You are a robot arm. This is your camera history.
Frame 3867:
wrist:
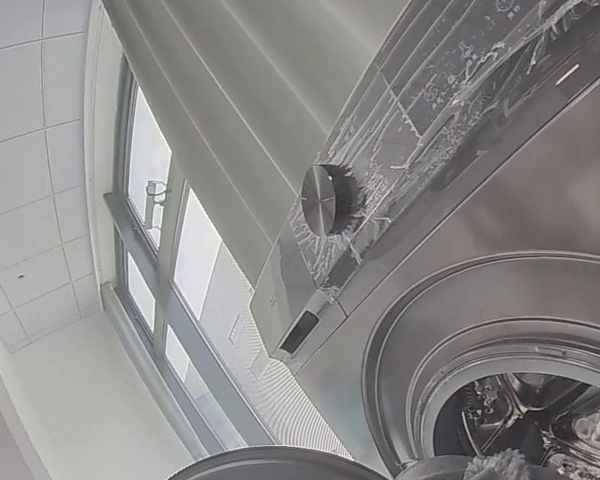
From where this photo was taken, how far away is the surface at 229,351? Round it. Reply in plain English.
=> About 2.6 m.
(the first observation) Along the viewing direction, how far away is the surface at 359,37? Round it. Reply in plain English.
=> The depth is 0.8 m.
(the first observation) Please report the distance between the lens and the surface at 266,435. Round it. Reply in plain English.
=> About 2.5 m from the camera.
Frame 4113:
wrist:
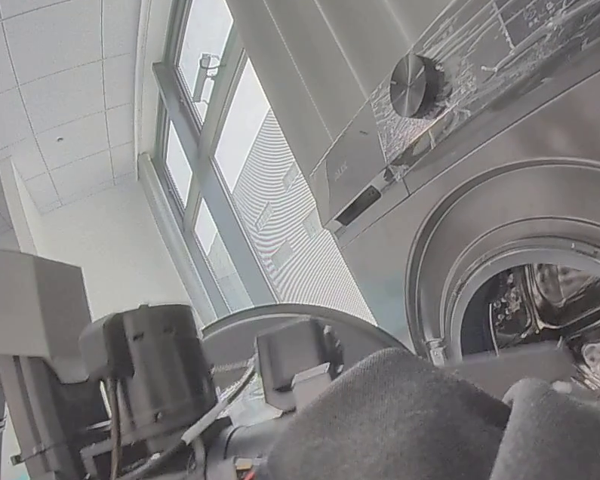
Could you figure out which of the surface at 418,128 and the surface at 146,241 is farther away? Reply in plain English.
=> My answer is the surface at 146,241.
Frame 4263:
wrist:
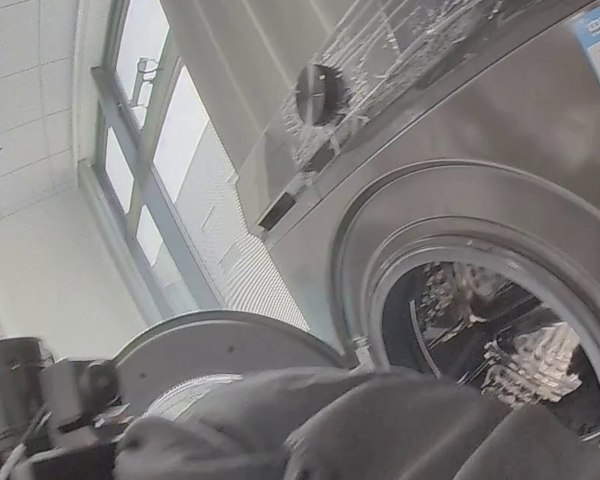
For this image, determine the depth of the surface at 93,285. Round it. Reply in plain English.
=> Approximately 3.8 m.
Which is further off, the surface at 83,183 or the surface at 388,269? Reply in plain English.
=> Farther: the surface at 83,183
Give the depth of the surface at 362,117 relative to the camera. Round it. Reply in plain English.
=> 0.3 m.
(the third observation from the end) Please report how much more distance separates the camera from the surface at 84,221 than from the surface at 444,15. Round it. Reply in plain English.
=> Roughly 3.0 m farther from the camera.
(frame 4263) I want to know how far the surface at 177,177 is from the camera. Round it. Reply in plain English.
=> 2.7 m from the camera.
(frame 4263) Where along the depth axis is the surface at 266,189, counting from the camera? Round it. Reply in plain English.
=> 0.5 m from the camera.
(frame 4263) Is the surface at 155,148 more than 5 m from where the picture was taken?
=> no
